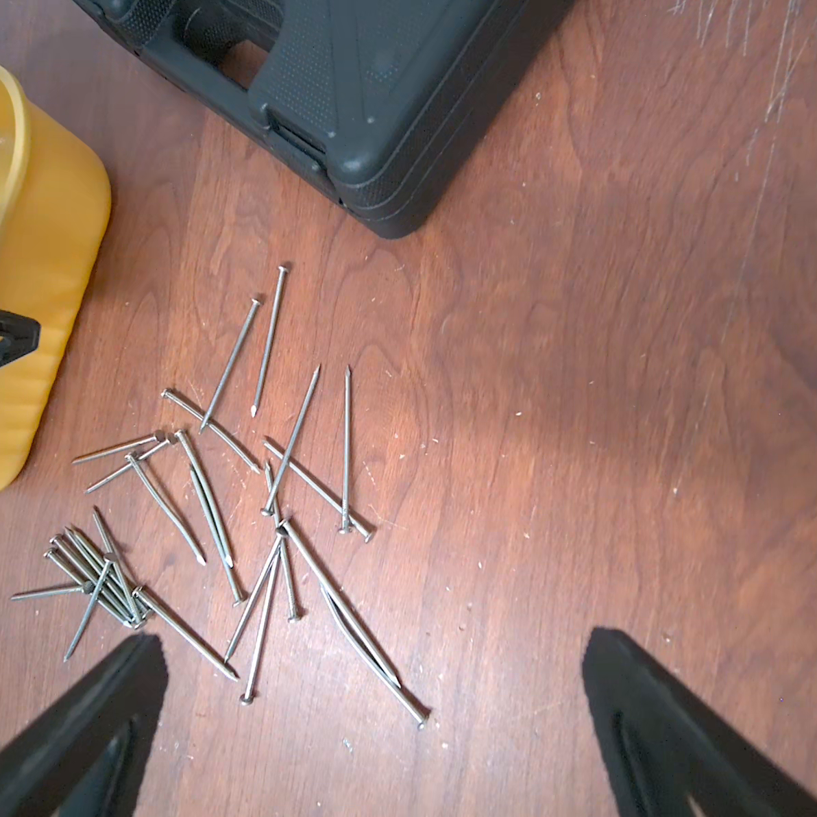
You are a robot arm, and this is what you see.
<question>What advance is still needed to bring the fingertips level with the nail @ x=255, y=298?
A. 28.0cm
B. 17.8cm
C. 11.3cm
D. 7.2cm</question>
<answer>B.</answer>
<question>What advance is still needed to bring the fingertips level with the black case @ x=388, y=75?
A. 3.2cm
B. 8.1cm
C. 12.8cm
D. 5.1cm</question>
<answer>C.</answer>
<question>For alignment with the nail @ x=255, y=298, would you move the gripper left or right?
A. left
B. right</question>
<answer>A.</answer>
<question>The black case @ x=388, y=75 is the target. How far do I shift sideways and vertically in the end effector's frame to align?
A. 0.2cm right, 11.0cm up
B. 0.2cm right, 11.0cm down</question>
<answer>A.</answer>
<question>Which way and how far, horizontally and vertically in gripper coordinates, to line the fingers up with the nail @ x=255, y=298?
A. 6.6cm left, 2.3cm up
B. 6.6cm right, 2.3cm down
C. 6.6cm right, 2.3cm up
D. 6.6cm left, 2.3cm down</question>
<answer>A.</answer>
